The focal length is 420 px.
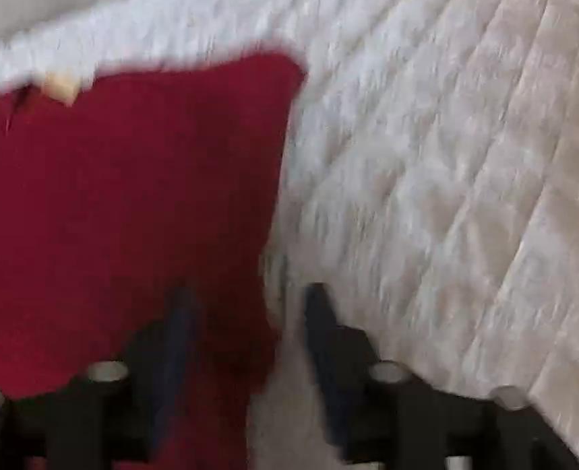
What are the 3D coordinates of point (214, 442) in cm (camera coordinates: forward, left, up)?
(14.4, 2.7, -8.1)

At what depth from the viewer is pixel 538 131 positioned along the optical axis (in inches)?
7.26

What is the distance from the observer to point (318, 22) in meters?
0.256

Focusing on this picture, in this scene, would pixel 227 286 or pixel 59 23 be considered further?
pixel 59 23

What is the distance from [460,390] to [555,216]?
3.54 inches

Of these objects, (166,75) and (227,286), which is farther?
(166,75)

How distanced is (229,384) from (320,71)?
182 millimetres

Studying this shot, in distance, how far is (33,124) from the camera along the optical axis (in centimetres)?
24.8

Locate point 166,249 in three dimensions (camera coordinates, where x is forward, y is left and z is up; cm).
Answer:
(18.4, 5.6, -0.7)

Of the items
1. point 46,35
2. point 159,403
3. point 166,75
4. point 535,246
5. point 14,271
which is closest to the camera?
point 159,403

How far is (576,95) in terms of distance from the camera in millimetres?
191

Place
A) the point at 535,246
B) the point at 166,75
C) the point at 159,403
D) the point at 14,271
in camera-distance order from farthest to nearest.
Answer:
the point at 166,75 > the point at 14,271 > the point at 535,246 > the point at 159,403

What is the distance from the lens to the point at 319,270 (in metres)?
0.181

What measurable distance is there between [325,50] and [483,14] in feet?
0.385

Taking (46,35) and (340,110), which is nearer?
(340,110)

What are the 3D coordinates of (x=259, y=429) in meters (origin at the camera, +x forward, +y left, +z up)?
(0.155, 0.010, -0.080)

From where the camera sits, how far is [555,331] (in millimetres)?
143

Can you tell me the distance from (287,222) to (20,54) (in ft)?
1.287

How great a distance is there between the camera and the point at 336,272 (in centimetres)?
17.9

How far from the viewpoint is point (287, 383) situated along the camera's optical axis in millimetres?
162

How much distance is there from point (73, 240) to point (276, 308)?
0.110m

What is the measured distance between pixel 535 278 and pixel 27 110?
35.0 centimetres

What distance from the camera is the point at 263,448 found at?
151 millimetres
